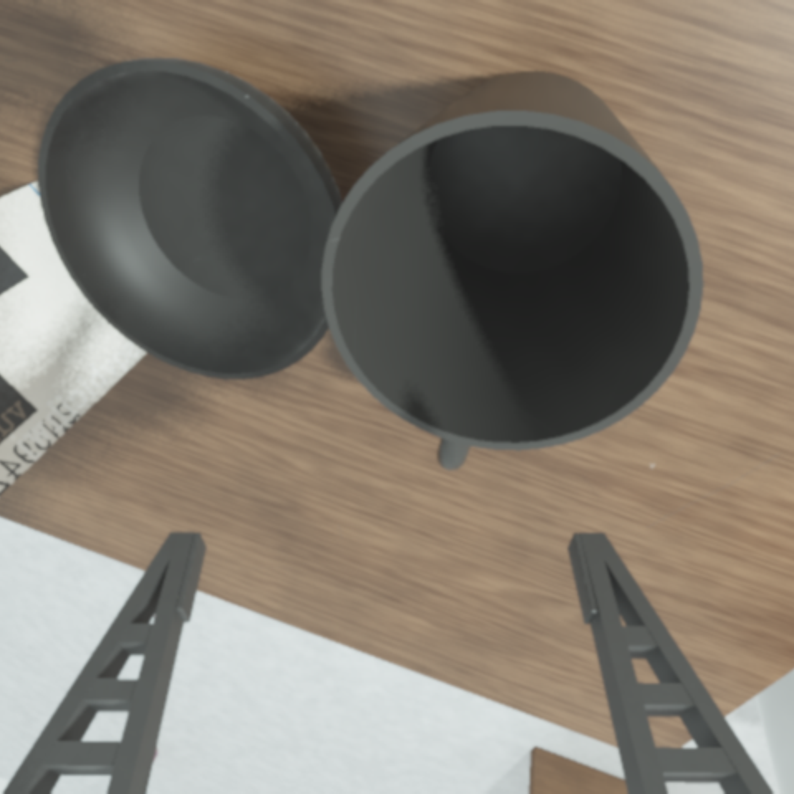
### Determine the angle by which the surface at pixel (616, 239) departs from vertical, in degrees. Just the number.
5

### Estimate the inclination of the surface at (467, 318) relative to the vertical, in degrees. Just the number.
4

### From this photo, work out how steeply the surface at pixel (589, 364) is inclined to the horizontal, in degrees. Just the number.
86

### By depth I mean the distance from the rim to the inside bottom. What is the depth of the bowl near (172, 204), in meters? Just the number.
0.032

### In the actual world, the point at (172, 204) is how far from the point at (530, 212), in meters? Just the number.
0.149

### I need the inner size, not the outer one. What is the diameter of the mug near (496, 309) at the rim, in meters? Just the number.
0.082

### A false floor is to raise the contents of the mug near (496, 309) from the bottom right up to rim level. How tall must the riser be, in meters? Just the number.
0.095

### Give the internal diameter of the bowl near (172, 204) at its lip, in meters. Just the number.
0.119

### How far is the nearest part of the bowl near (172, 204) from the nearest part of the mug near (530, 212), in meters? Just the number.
0.021

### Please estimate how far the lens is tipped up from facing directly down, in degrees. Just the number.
38

